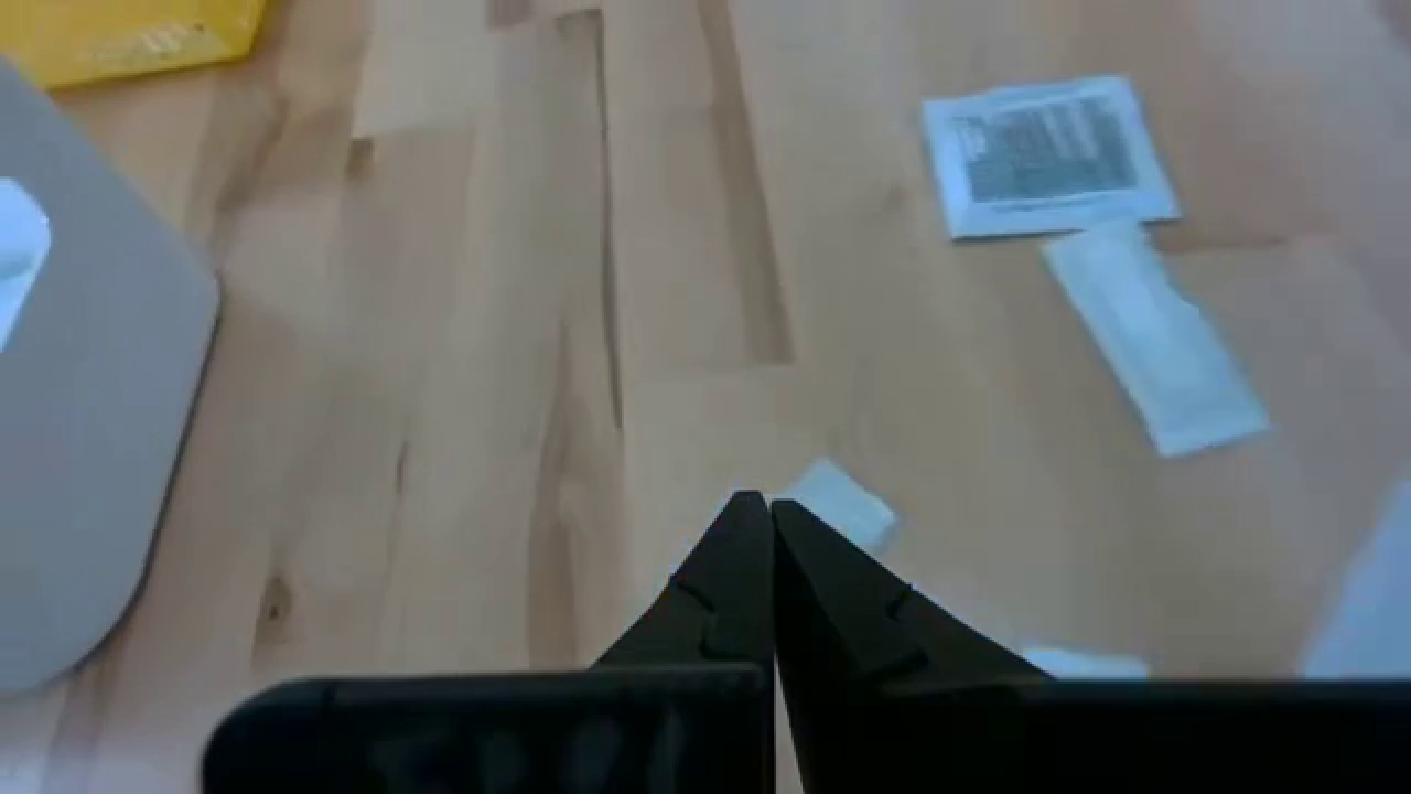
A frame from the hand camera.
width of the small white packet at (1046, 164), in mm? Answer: 57 mm
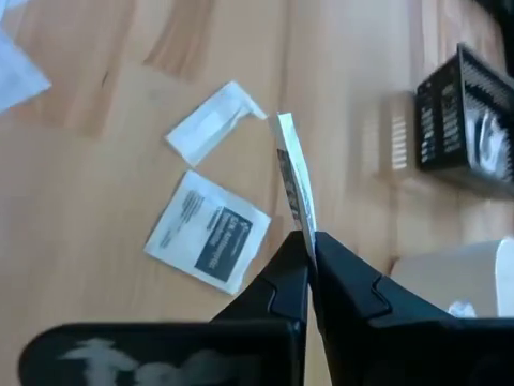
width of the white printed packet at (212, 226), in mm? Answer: 56 mm
